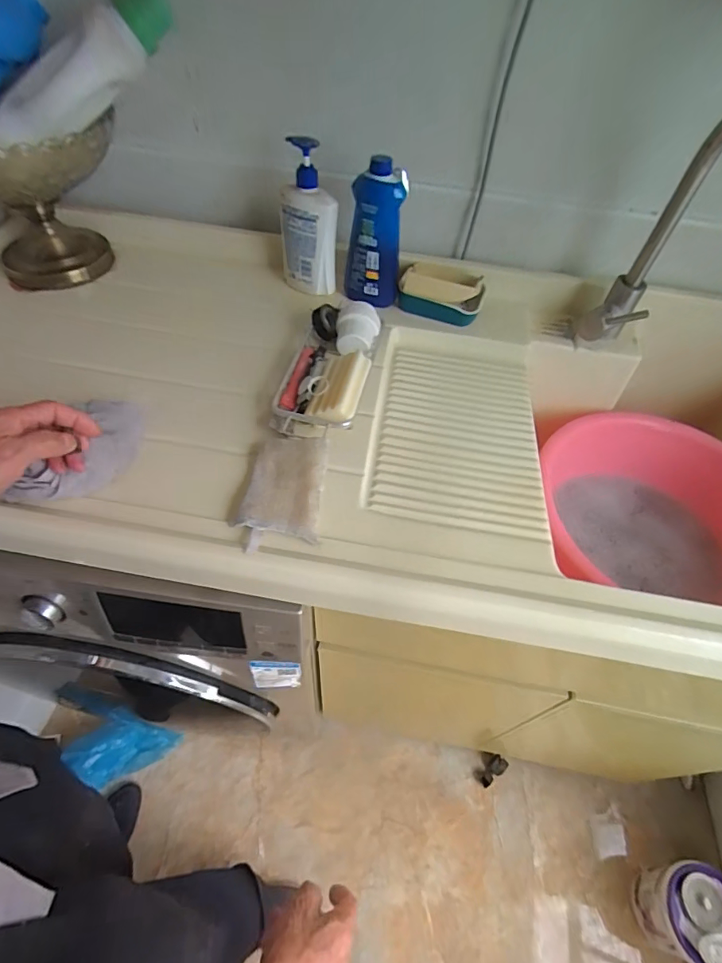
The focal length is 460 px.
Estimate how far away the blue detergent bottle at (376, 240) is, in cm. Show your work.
Opposite edges: (384, 155), (371, 306)
Actual size ≈ 22.0 cm
Size in the image = √((384 − 371)² + (306 − 155)²) = 152 px
Depth = focal length × actual size / size in the image = 460 × 22.0 / 152 = 66.6 cm
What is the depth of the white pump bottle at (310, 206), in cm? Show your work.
Opposite edges: (309, 136), (309, 294)
Actual size ≈ 23.4 cm
Size in the image = 294 − 136 = 158 px
Depth = focal length × actual size / size in the image = 460 × 23.4 / 158 = 68.1 cm
